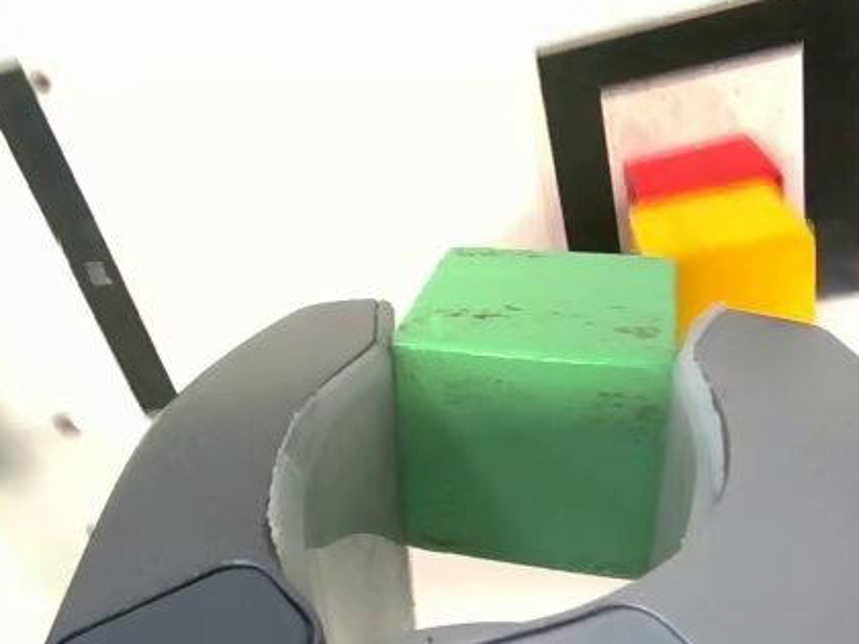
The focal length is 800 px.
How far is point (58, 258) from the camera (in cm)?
31.4
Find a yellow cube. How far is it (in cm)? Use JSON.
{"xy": [739, 248], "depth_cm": 19.8}
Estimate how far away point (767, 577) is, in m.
0.063
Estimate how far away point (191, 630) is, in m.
0.069
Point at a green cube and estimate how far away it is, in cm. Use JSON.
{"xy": [534, 356], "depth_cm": 10.6}
